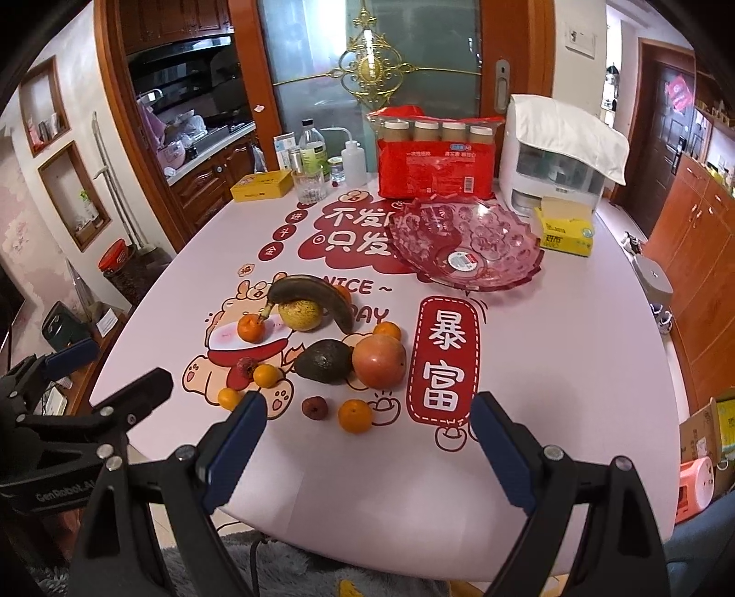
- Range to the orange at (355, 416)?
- 11.8 in
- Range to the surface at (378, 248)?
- 20.5 in
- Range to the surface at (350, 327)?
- 15.5 in
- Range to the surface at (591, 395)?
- 11.8 in
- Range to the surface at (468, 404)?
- 12.8 in
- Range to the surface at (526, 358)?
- 13.8 in
